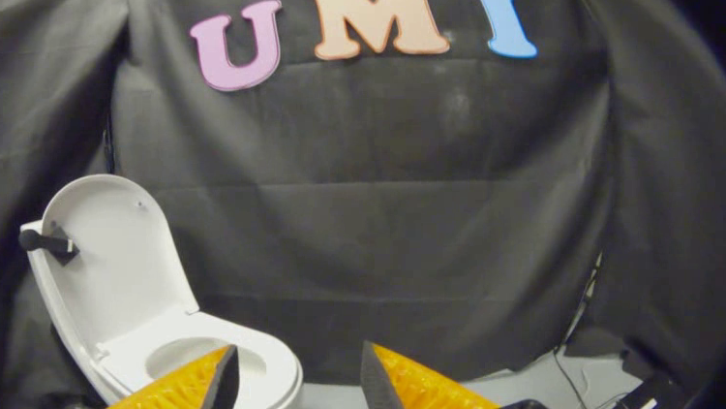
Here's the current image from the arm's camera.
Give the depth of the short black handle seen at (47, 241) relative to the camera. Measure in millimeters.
approx. 343 mm
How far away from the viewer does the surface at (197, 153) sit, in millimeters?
approx. 806 mm
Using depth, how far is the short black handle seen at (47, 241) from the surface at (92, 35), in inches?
approx. 32.4 in
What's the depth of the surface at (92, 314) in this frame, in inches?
approx. 16.6 in
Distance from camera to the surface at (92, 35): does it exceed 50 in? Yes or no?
no
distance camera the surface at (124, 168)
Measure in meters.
approx. 0.791 m
